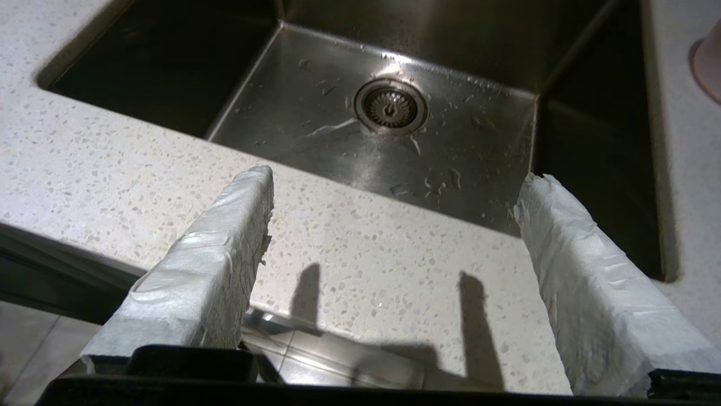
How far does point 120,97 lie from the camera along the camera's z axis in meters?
0.36

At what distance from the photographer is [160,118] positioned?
1.388ft

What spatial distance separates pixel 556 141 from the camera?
1.643 feet

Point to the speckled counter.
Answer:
(141, 170)

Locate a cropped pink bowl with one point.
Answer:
(711, 67)

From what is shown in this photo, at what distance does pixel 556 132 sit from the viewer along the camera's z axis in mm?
509

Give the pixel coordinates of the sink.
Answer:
(349, 141)
